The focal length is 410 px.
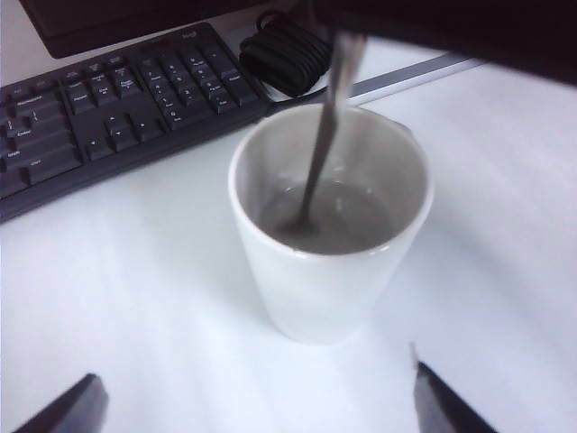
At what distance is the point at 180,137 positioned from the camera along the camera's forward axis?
1.047 ft

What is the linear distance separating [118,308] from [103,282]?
0.075ft

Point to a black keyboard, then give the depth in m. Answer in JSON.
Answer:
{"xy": [108, 109], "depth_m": 0.332}

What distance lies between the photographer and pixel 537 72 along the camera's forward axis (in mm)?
100

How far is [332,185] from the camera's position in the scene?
0.23m

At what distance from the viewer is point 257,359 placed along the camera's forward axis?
0.25 meters

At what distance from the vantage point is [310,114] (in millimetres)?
190

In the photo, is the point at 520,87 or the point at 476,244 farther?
the point at 520,87

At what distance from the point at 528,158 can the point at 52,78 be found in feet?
1.34

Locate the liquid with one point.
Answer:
[350, 224]

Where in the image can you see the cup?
[328,226]

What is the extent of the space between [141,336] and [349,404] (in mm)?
132

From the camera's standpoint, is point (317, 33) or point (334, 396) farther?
point (317, 33)

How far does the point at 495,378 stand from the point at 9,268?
1.051 feet

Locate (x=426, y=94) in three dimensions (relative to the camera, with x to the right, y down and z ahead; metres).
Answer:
(0.120, -0.113, 0.378)

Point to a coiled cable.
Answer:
(284, 50)

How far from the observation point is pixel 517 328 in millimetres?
256

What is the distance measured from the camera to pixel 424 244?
0.952 ft

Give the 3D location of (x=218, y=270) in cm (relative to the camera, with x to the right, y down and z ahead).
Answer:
(-5.3, 3.6, 28.0)

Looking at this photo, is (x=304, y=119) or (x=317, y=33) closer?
(x=304, y=119)

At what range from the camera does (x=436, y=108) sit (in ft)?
1.21
